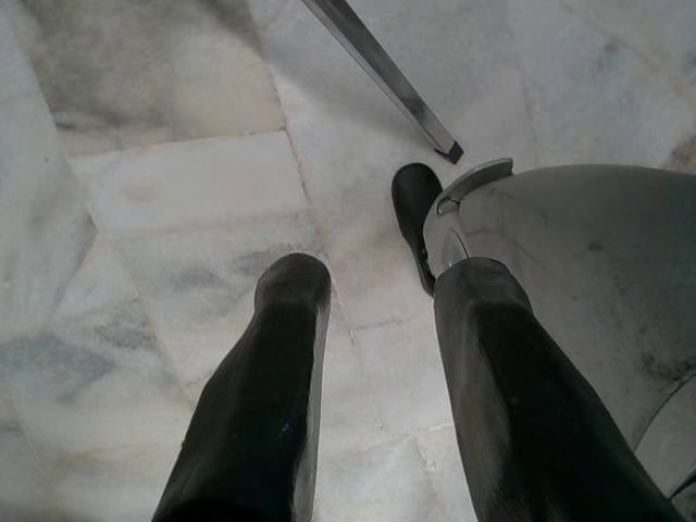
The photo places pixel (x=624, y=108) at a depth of 544mm.
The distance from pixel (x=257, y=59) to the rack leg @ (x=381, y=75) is 253mm.
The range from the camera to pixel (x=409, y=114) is 434mm.
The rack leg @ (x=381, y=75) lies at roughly 340mm from the camera.
